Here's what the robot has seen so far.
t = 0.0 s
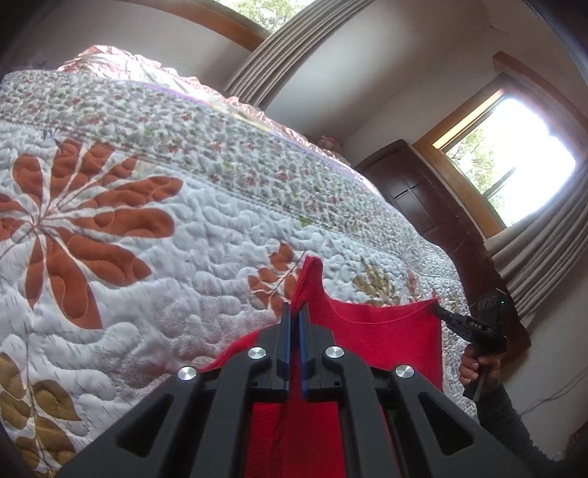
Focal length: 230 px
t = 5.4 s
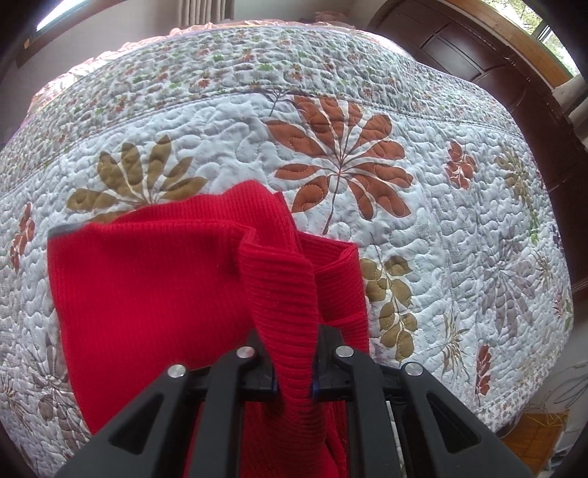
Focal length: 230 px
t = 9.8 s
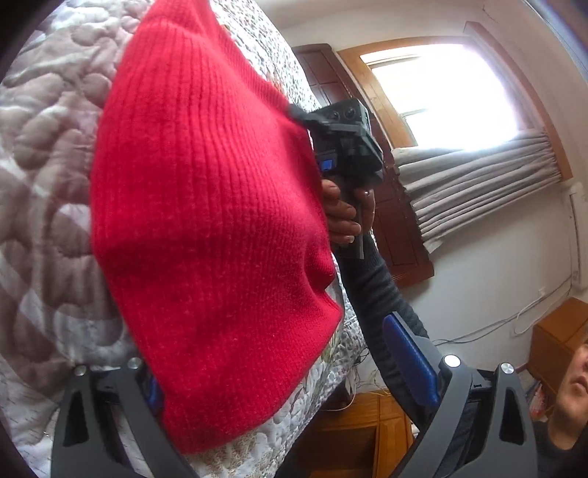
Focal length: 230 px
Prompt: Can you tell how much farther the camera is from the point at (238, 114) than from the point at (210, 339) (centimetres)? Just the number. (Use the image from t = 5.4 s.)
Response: 5.4

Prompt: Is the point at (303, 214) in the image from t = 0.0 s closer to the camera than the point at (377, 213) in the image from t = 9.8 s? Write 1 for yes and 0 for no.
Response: 1

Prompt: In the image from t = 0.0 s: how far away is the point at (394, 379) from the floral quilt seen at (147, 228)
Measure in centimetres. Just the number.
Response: 17.0

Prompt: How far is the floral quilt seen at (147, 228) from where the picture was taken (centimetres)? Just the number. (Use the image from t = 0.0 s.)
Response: 13.8

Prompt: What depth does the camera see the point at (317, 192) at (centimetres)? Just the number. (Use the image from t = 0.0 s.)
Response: 34.0

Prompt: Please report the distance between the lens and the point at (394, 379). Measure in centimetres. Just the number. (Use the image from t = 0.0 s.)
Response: 6.3

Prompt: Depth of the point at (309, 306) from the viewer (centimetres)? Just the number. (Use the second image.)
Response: 8.8

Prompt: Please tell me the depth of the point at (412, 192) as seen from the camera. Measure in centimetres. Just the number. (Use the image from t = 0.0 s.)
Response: 142.3

